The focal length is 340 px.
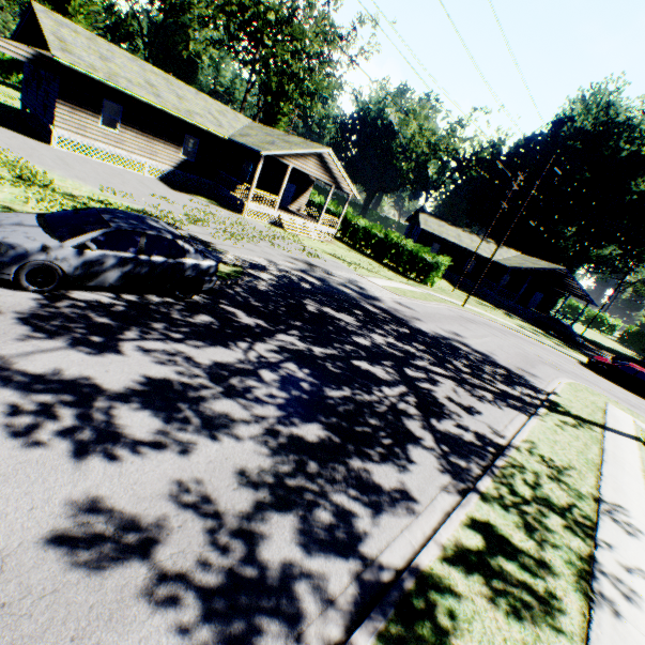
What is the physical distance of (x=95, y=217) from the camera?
7.61 metres

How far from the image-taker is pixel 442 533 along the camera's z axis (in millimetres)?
5263

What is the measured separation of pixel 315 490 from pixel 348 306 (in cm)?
1019

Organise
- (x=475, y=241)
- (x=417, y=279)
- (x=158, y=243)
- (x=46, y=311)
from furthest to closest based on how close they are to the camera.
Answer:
(x=475, y=241), (x=417, y=279), (x=158, y=243), (x=46, y=311)

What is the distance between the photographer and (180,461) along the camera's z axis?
15.4 feet

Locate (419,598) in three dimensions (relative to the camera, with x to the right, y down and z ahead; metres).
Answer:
(1.20, 3.41, 4.18)

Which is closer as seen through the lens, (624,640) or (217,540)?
(217,540)

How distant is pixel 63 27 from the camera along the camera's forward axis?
20170 millimetres

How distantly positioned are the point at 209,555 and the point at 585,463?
10738 millimetres

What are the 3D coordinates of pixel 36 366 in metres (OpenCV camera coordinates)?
(-4.32, 0.67, 5.21)

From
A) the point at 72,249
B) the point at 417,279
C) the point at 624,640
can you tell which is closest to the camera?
the point at 624,640

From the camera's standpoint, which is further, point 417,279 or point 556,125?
point 556,125

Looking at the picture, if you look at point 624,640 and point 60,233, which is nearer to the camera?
point 624,640

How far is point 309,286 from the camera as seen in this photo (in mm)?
15157

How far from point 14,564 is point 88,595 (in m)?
0.72

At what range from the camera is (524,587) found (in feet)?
16.2

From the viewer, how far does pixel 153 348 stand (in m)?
6.75

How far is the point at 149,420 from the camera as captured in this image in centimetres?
512

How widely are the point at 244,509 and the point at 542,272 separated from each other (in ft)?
142

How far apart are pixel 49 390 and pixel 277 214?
23713mm

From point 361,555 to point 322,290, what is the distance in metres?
11.8

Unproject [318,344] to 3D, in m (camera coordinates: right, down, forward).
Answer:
(-0.12, 0.66, 9.95)

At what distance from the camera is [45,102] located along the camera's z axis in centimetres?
2060
